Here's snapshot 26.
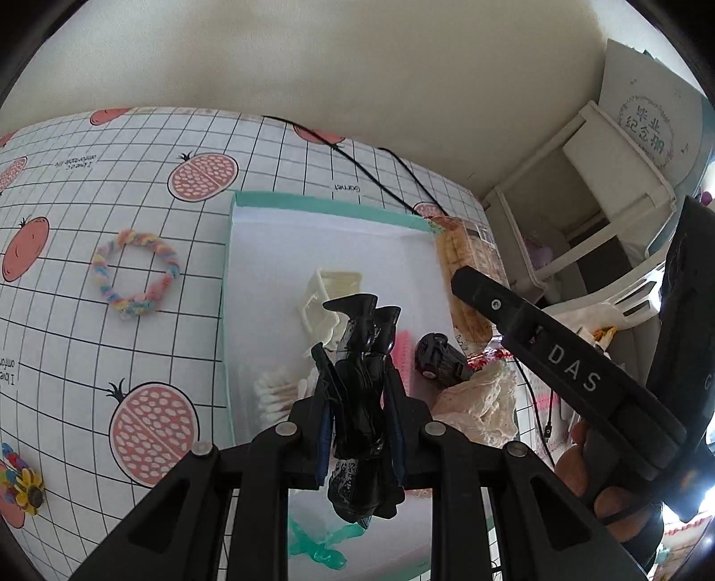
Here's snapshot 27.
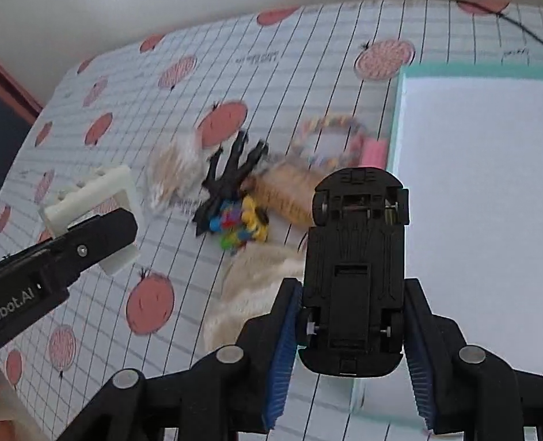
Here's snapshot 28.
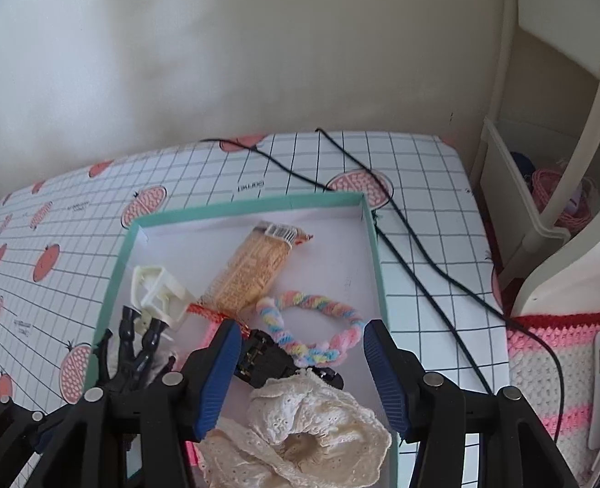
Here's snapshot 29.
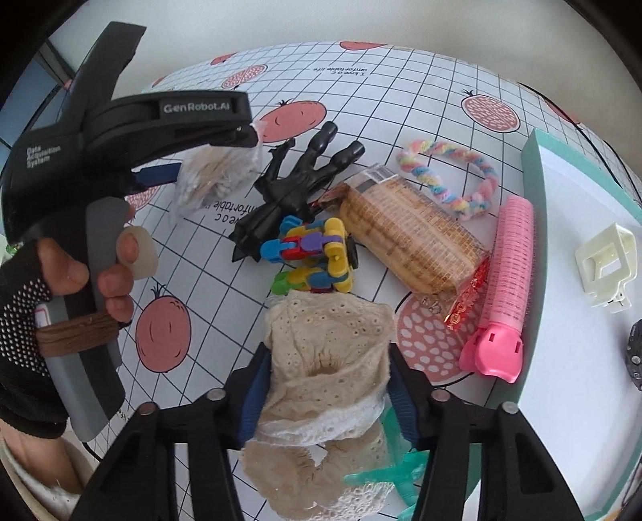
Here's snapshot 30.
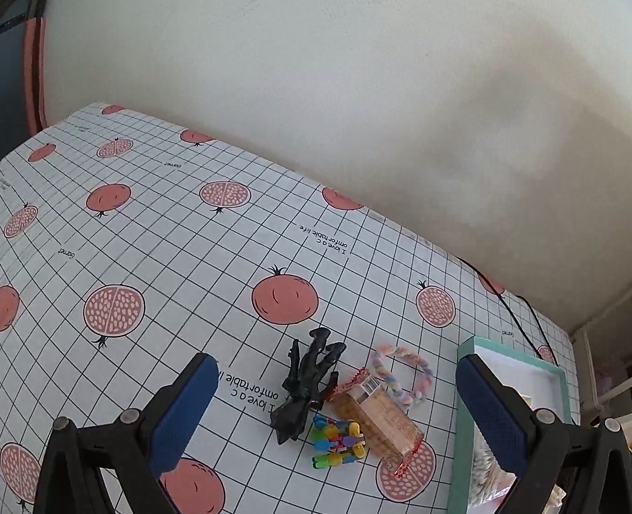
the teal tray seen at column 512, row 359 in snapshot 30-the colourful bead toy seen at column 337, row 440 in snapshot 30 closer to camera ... the colourful bead toy
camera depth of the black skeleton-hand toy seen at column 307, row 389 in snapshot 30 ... 210 millimeters
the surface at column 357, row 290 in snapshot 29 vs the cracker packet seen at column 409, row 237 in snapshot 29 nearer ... the cracker packet seen at column 409, row 237 in snapshot 29
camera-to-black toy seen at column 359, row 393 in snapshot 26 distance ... 105 millimeters
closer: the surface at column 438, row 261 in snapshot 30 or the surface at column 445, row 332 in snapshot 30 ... the surface at column 445, row 332 in snapshot 30
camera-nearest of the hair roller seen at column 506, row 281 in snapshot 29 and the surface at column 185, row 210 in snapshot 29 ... the hair roller seen at column 506, row 281 in snapshot 29
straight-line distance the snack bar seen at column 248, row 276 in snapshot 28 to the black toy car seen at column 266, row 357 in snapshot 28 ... 57 millimeters
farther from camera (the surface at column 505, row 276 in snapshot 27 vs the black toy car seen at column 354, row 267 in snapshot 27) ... the surface at column 505, row 276 in snapshot 27
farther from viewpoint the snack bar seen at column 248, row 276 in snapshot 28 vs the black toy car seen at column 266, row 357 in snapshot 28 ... the snack bar
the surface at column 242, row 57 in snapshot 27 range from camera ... 450 millimeters
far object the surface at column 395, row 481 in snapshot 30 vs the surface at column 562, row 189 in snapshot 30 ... the surface at column 562, row 189 in snapshot 30
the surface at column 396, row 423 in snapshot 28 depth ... 68 millimeters
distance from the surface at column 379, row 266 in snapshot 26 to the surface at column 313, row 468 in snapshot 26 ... 194 millimeters
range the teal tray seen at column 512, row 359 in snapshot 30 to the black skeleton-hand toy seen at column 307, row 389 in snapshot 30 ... 296 millimeters
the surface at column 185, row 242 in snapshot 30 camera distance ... 306 millimeters
